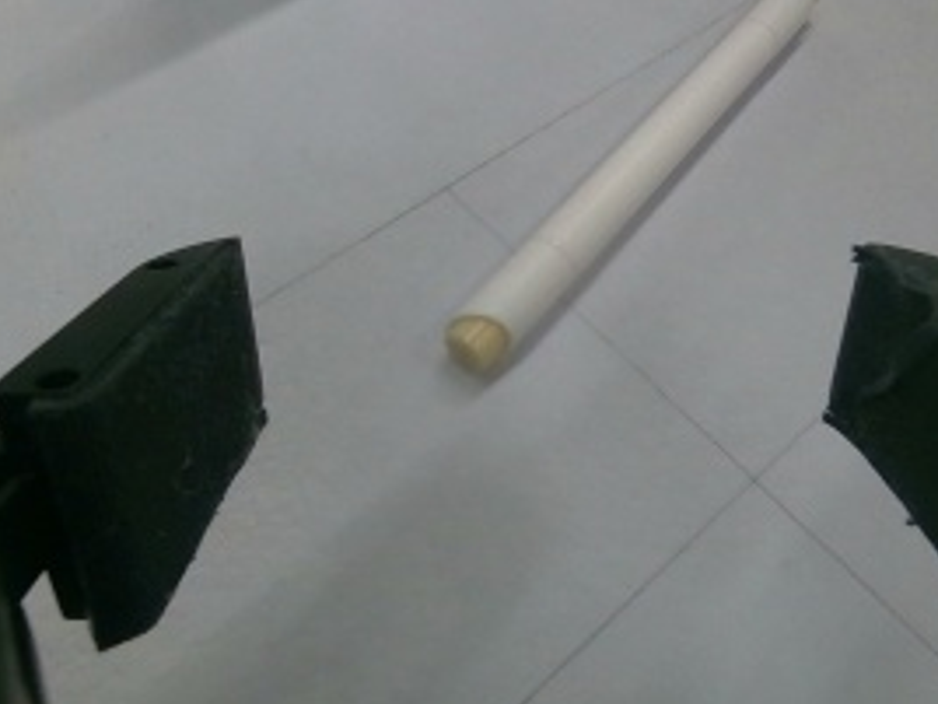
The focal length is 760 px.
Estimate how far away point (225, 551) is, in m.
0.133
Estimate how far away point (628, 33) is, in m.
0.205
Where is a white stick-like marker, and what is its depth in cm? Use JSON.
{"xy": [519, 295], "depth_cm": 15.0}
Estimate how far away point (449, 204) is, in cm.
17.4
